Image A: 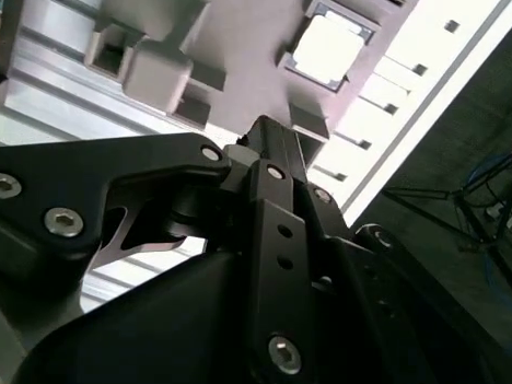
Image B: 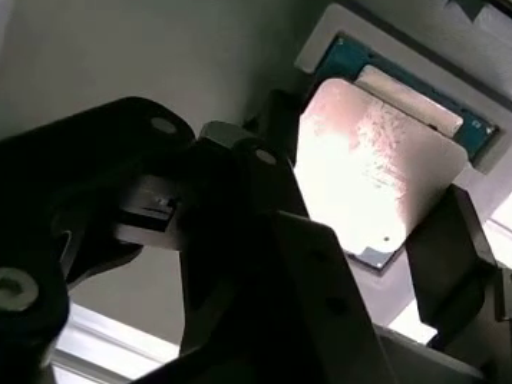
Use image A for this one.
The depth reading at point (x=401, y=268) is 0.114 meters.
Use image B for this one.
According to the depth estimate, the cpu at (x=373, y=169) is 0.144 meters from the camera.
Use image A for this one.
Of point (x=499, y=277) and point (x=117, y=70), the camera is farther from point (x=499, y=277).
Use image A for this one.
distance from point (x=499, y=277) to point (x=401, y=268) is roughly 1.748 meters
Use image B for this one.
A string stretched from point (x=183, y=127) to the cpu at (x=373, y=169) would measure 0.053 meters.
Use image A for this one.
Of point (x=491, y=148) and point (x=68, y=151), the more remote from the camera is point (x=491, y=148).
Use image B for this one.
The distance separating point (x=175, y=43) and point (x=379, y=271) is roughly 0.084 meters.
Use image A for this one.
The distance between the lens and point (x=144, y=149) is 0.104 meters.
